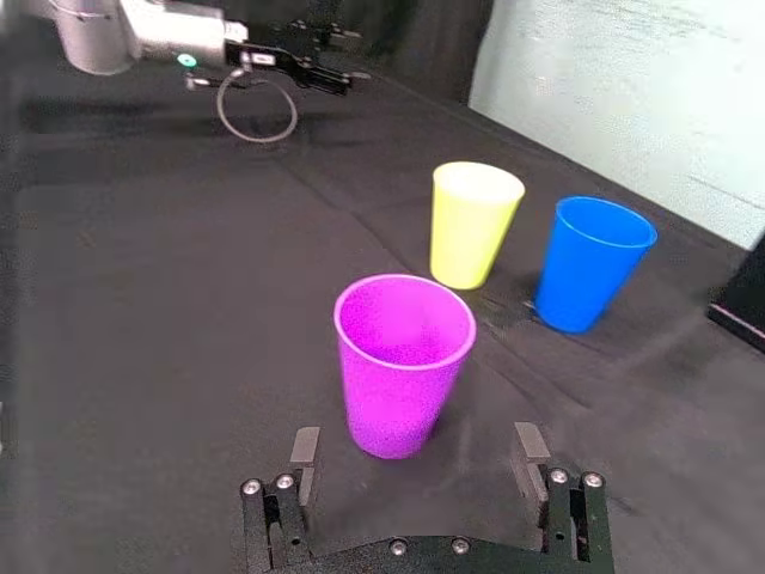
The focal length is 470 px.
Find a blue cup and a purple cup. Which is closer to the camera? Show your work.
Blue cup: at (610, 230), depth ≈ 33.9 cm
Purple cup: at (404, 329), depth ≈ 24.7 cm
Comparison: 24.7 < 33.9
Answer: purple cup
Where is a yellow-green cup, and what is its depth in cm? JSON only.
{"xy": [463, 208], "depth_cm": 31.9}
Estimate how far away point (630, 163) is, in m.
0.82
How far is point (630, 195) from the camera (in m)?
0.54
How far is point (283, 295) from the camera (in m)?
0.34
